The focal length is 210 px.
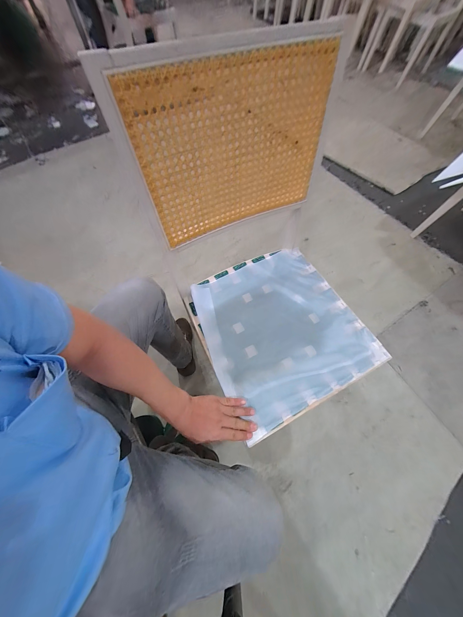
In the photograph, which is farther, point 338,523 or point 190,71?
point 338,523

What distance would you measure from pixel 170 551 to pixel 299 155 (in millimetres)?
758

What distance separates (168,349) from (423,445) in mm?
1082

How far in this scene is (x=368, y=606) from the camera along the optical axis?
2.157ft

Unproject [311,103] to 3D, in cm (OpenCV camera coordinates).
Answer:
(15.1, -38.6, 39.5)

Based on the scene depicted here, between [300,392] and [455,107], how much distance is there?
254.3cm

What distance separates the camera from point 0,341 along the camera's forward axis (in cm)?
20.0

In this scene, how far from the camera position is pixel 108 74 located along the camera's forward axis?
0.872ft

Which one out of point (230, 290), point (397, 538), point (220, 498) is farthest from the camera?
point (397, 538)

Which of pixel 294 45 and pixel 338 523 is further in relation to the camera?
pixel 338 523

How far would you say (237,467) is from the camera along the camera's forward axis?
0.488 meters

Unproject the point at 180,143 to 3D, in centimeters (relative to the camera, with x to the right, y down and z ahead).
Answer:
(-8.7, -28.0, 35.6)

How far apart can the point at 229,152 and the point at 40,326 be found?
1.384 feet

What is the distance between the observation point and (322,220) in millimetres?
1298

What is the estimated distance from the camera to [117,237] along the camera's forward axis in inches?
53.49

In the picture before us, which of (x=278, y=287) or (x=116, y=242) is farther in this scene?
(x=116, y=242)

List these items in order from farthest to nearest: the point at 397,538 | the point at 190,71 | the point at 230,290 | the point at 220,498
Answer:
1. the point at 397,538
2. the point at 230,290
3. the point at 220,498
4. the point at 190,71

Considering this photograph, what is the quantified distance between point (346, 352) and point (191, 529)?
0.506 m

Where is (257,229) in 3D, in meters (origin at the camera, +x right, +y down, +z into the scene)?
(0.152, -0.463, 1.238)

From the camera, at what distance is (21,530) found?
17.3cm

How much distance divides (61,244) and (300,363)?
165.2 centimetres

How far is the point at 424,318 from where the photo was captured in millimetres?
1086

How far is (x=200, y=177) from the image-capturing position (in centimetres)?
41.4
